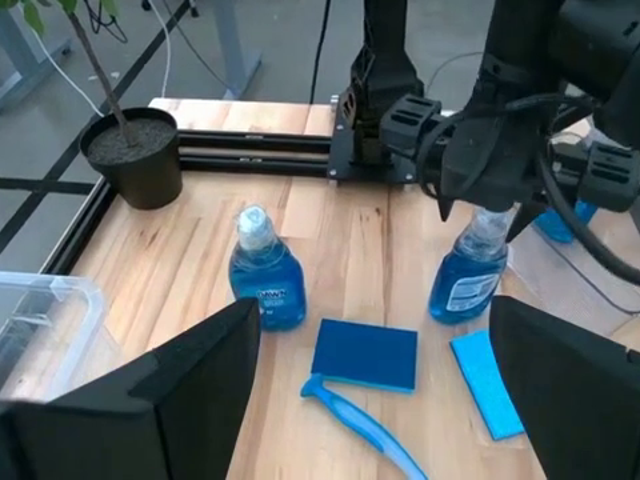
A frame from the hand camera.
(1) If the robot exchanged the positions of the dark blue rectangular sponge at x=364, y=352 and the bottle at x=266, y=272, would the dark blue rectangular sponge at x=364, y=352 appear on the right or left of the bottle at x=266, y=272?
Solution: left
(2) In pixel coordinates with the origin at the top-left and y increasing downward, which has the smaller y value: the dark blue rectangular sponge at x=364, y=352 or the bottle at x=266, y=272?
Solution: the bottle
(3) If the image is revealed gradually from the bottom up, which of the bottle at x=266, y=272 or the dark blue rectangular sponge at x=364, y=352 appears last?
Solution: the bottle
